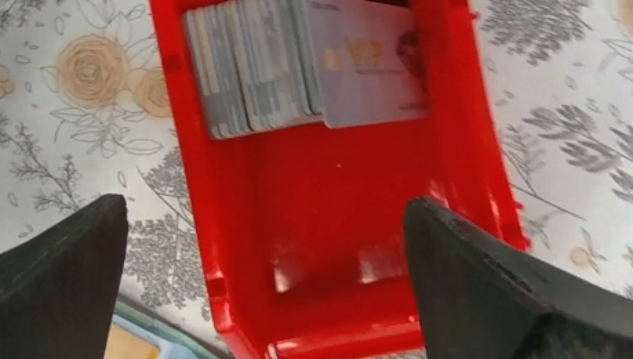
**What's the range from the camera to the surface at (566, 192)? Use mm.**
305 mm

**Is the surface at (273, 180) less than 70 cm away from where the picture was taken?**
Yes

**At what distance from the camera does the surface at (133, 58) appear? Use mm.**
305 mm

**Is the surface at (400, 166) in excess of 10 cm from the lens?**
Yes

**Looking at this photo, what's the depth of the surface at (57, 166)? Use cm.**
31.0 cm

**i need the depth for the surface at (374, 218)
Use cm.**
30.8 cm

